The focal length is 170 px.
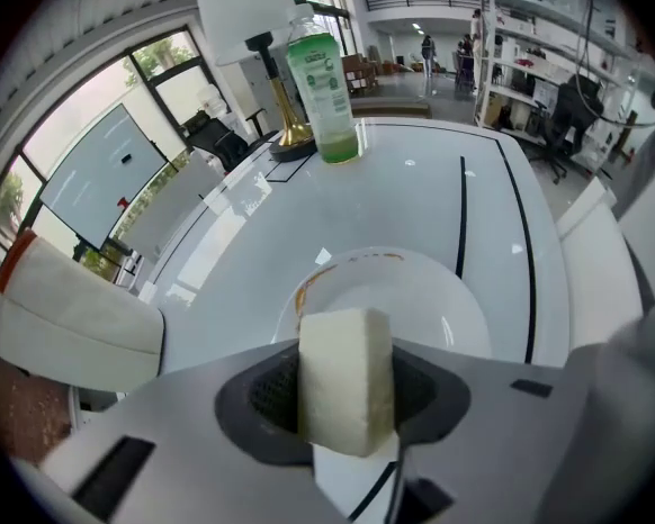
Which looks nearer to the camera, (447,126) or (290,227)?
(290,227)

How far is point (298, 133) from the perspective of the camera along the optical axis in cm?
28.1

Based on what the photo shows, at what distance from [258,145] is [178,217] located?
149.0 centimetres

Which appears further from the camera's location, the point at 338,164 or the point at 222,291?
the point at 338,164

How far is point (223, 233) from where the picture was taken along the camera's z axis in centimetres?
24.3

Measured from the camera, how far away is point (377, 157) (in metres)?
0.233

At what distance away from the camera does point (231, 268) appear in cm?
20.0

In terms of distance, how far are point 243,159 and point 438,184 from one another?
1.781 metres

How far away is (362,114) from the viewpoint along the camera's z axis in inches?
85.41

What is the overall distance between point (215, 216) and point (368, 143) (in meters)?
0.310

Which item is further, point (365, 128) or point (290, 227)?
point (365, 128)

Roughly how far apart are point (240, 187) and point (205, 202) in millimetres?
107

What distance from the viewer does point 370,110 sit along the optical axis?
2.076 metres

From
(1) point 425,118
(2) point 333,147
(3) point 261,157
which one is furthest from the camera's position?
(1) point 425,118

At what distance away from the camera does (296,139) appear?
0.281 m

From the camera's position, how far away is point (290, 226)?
20.4 cm

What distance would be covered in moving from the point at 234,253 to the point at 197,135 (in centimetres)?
209.3

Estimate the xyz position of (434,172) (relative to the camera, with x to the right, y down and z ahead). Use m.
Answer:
(0.142, -0.119, 0.186)

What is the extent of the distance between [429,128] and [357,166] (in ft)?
0.661

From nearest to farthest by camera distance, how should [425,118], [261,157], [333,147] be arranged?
1. [333,147]
2. [261,157]
3. [425,118]

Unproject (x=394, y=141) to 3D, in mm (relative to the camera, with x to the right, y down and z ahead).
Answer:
(117, -215, 250)

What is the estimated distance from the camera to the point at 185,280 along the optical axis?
218 millimetres

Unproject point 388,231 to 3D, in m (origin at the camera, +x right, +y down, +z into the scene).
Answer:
(0.061, -0.031, 0.162)
